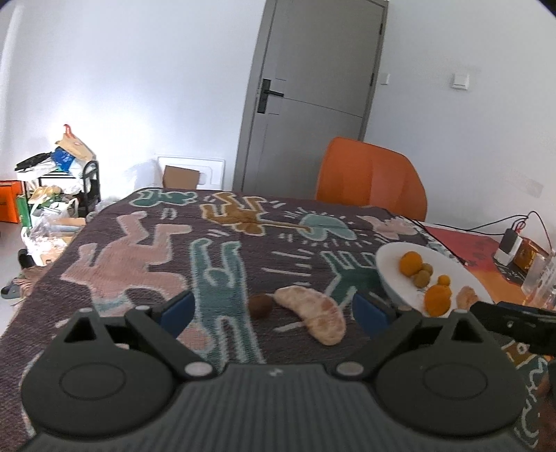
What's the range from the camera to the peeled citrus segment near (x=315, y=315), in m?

0.254 m

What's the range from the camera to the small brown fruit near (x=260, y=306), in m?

0.253 m

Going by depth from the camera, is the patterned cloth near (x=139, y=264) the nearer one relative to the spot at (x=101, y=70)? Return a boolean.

true

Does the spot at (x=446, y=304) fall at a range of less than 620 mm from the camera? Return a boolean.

true

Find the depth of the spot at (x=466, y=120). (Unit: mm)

861 mm

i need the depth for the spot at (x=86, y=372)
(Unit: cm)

4.7 cm

